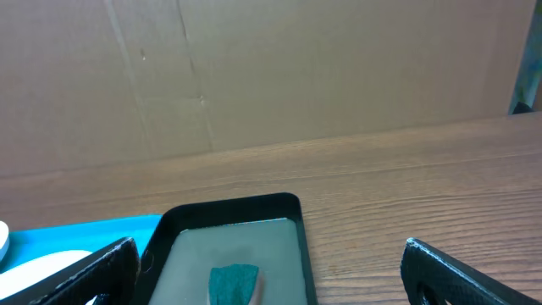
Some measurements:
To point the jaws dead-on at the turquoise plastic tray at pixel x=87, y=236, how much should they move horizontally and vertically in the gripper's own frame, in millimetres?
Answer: 278 millimetres to the left / 220 millimetres down
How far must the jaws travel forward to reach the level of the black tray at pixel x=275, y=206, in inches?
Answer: 9.5 inches
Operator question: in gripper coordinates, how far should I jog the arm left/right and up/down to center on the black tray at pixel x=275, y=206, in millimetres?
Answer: 8 millimetres to the right / 155 millimetres down
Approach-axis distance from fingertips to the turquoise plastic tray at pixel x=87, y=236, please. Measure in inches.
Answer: 9.9 inches
